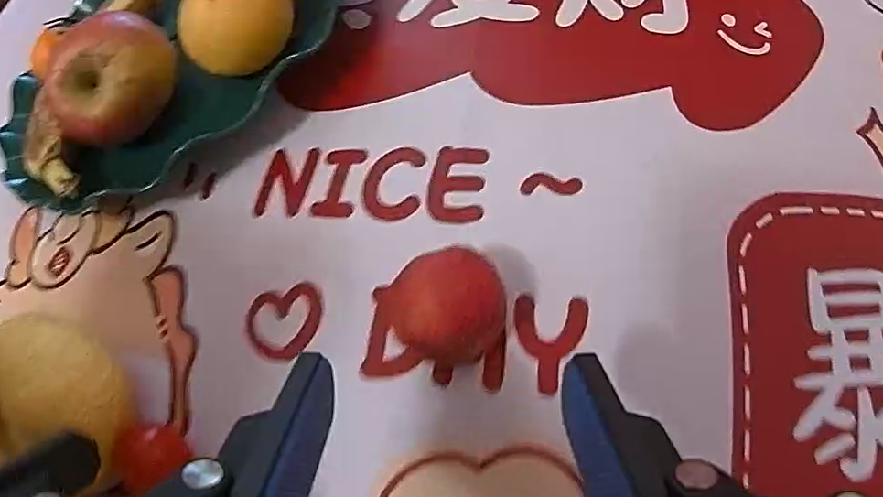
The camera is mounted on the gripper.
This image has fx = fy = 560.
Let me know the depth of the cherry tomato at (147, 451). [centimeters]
14.9 cm
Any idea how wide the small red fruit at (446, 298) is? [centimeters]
3.3 cm
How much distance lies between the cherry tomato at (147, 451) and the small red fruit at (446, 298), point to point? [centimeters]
10.9 cm
